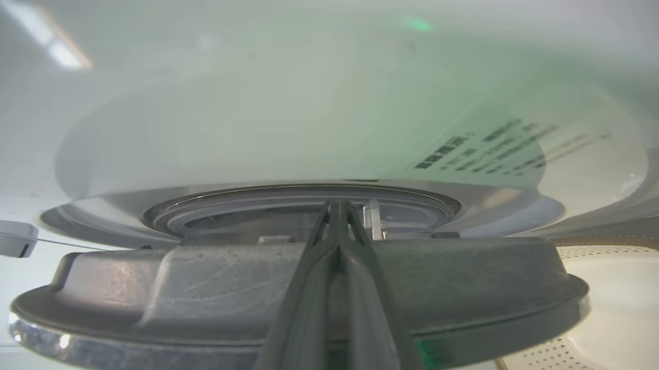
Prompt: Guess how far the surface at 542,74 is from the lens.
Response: About 83 millimeters.

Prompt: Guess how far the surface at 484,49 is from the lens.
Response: About 75 millimeters.

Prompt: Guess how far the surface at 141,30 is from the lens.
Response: About 67 millimeters.

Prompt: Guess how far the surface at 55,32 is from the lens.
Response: About 64 millimeters.

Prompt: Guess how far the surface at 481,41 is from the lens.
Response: About 72 millimeters.

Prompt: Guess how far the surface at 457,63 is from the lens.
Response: About 79 millimeters.

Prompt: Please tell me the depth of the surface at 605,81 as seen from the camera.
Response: About 80 millimeters.

